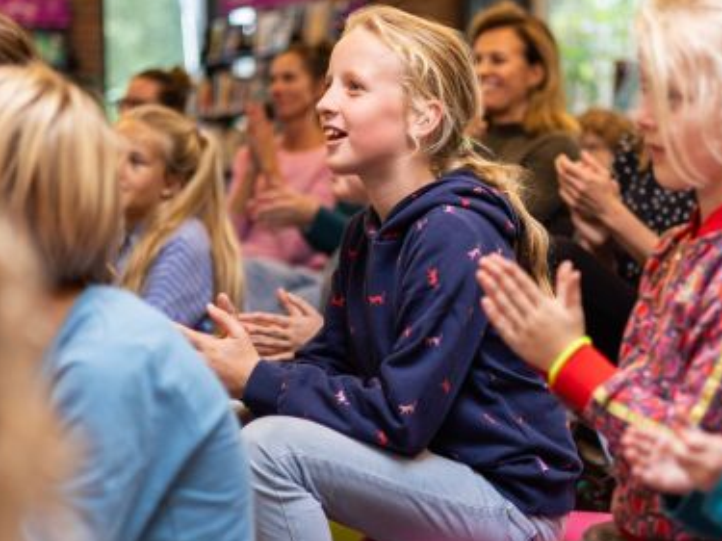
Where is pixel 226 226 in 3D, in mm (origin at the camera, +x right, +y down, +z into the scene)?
(-362, -119, 4611)

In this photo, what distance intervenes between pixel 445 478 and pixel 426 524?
0.08 metres

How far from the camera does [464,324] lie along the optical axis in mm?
2772

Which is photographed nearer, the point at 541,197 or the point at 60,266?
the point at 60,266

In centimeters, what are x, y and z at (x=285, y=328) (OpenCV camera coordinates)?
(-15, 11, 340)

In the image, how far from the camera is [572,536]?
298 centimetres

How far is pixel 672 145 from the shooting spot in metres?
2.17

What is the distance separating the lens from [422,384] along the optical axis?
2749 millimetres

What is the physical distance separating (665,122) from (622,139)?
296 centimetres

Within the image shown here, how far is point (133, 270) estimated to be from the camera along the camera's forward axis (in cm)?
445

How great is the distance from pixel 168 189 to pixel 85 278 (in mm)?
2983

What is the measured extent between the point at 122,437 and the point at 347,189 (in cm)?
300

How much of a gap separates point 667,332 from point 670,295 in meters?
0.05

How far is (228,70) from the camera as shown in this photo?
512 inches

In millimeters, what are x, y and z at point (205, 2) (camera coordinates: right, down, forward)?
(-1312, -2251, 14504)

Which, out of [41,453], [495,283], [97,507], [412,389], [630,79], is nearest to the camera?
[41,453]

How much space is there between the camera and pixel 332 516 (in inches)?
114

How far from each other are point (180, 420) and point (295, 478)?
1.01 meters

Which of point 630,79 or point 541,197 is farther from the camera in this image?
point 630,79

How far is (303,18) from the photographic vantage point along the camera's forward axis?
39.2 ft

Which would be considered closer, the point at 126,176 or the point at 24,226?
the point at 24,226

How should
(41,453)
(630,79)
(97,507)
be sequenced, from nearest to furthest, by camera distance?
1. (41,453)
2. (97,507)
3. (630,79)

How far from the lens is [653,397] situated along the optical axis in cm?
203
